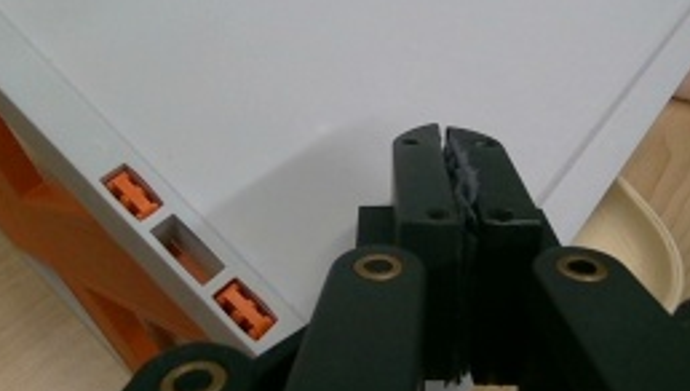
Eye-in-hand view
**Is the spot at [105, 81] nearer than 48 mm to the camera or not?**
Nope

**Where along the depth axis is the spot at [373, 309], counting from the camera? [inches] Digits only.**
2.5

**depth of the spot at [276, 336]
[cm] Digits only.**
9.1

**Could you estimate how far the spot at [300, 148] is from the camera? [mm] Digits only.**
111

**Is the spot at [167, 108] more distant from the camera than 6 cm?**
Yep

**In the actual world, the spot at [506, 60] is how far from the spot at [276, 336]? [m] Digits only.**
0.086

